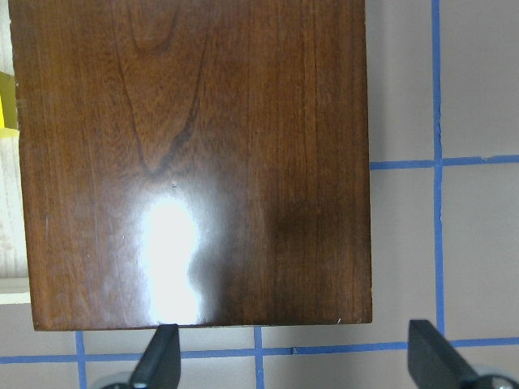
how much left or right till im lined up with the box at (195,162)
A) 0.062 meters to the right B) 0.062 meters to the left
B
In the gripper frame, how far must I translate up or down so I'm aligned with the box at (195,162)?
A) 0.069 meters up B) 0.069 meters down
A
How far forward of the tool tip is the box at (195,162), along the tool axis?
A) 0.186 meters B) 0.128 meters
B
